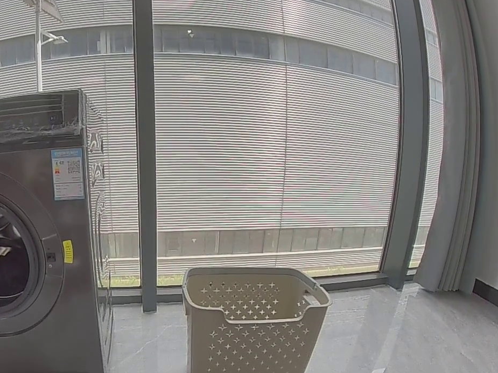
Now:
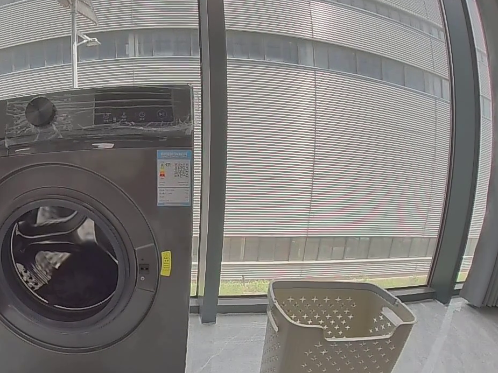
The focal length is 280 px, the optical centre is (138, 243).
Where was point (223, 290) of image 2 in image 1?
[166, 280]
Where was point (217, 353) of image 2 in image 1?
[153, 340]
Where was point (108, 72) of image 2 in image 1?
[47, 76]
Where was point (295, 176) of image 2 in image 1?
[229, 168]
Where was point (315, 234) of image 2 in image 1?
[255, 223]
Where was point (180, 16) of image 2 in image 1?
[115, 18]
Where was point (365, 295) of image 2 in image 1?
[288, 280]
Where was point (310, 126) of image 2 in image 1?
[244, 119]
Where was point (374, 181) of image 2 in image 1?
[315, 170]
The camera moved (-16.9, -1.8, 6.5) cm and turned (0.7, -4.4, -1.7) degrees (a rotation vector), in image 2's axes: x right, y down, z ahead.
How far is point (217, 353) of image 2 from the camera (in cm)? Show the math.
Match in image 1: (153, 340)
Lens distortion: too large to triangulate
Depth by eye ≈ 99.1 cm
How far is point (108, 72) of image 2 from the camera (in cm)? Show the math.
Match in image 1: (47, 76)
Lens distortion: too large to triangulate
Depth by eye ≈ 107.4 cm
